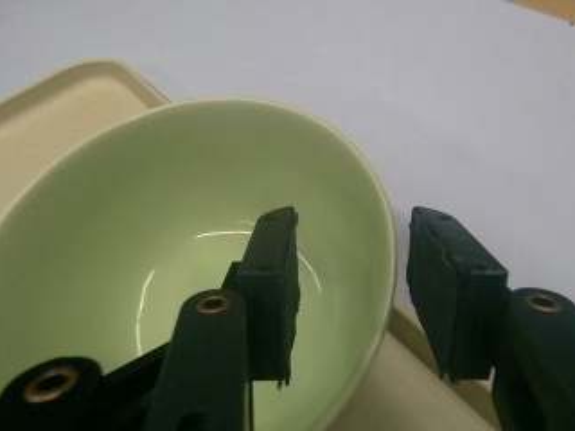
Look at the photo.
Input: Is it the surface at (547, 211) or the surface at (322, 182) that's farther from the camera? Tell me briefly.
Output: That would be the surface at (547, 211).
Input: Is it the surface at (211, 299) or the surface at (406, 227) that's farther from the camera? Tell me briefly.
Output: That would be the surface at (406, 227).
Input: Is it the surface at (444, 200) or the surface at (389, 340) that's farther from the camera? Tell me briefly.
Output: That would be the surface at (444, 200).
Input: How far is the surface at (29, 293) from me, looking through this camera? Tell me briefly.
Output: Roughly 12.9 centimeters.
